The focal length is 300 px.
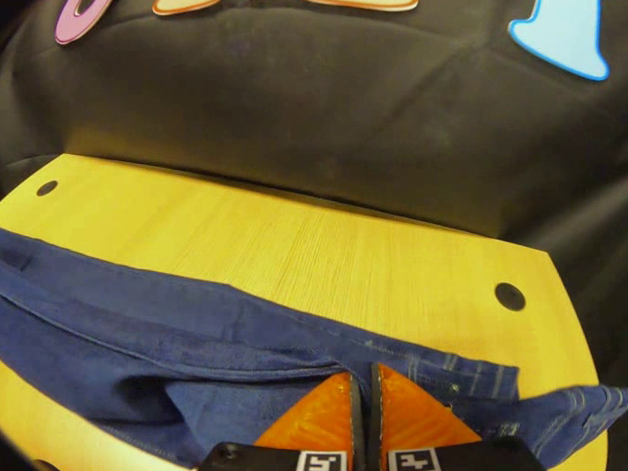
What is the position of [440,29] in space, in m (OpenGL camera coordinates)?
(0.135, 0.287, -0.248)

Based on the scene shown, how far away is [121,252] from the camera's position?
327 mm

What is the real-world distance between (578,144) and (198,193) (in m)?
0.59

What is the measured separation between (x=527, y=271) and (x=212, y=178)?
556mm

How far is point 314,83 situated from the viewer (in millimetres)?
332

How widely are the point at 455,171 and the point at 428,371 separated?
0.30 metres

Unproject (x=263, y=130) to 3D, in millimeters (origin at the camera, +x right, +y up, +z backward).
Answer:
(-76, 167, -392)

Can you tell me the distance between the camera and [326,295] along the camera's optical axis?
0.32 metres

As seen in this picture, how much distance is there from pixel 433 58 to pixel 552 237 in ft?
1.35

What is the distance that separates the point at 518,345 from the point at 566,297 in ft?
0.59

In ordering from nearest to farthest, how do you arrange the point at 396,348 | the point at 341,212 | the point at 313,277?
the point at 396,348, the point at 313,277, the point at 341,212

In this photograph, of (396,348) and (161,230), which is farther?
(161,230)

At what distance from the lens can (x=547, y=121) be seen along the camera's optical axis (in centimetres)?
28.1

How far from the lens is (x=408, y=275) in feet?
1.17

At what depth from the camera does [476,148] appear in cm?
34.1

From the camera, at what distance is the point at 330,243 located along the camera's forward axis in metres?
0.39

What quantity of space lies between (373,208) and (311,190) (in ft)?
0.33

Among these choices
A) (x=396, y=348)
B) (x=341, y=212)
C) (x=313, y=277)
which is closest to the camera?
(x=396, y=348)

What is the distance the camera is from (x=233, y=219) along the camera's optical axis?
40.2 cm

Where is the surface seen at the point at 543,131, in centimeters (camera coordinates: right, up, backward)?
(30.8, 17.1, -29.3)

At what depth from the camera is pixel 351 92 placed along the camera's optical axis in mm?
332

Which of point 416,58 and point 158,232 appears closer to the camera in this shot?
point 416,58

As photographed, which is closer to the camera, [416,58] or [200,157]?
[416,58]
